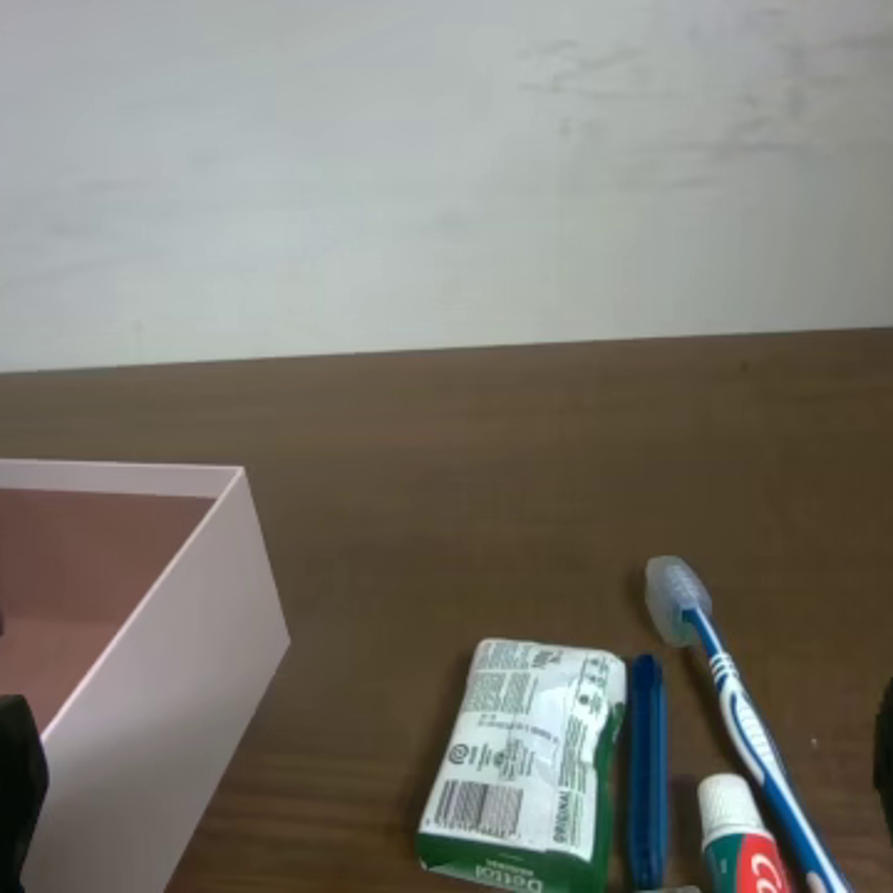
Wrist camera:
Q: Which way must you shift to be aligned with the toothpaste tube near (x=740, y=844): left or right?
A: right
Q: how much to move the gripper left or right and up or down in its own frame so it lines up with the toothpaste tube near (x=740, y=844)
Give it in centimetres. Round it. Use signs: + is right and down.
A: [9, 13]
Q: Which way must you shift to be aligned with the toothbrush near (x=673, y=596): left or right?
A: right
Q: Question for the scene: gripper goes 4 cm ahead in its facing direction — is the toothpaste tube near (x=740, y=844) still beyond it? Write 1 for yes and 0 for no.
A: 1
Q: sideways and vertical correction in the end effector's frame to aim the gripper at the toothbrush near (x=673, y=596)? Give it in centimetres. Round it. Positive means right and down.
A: [10, 12]
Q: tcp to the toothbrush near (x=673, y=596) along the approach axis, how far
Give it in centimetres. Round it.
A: 20
